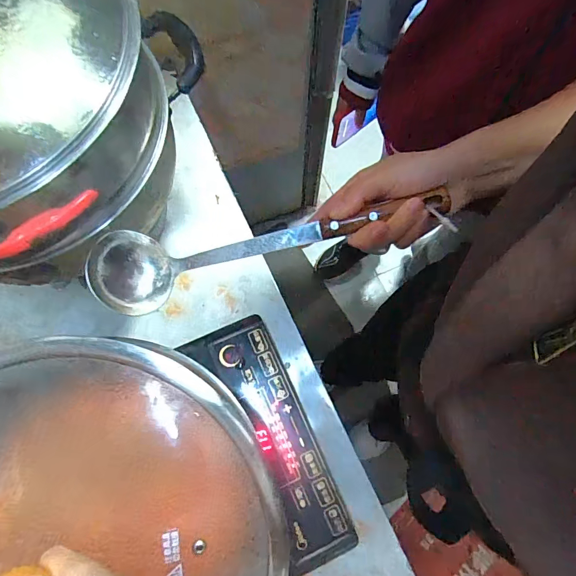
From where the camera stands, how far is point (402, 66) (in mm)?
575

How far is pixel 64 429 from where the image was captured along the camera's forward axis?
1.363 ft

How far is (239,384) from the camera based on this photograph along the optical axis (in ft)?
1.548

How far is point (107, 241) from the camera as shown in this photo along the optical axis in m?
0.322

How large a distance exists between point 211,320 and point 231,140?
536 millimetres

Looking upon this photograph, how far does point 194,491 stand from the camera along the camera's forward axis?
429 millimetres

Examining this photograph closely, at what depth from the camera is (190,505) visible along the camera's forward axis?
0.420 metres

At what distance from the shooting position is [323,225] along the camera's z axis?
0.315 meters

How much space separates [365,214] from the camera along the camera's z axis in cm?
30.9

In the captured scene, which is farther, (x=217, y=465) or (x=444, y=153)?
(x=217, y=465)

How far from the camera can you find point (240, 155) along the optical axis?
0.969 meters

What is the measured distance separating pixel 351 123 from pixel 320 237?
455 millimetres

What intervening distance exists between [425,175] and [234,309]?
1.094 feet

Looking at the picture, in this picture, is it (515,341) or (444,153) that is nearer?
(515,341)

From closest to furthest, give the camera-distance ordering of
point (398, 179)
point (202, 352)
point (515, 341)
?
point (515, 341) < point (398, 179) < point (202, 352)

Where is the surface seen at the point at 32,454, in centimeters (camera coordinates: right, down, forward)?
(-25.5, 16.6, 39.2)

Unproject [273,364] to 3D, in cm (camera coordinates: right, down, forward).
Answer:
(-1.8, 9.3, 47.7)

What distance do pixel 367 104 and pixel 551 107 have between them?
39.2cm

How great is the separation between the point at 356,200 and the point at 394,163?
0.041 metres

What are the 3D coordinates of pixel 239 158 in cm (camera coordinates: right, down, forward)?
(-12.0, -32.4, 97.8)

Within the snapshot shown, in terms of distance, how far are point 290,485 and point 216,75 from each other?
2.350ft

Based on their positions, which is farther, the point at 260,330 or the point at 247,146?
the point at 247,146

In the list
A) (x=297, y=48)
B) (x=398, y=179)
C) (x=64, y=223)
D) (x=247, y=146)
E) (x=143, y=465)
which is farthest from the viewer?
(x=247, y=146)
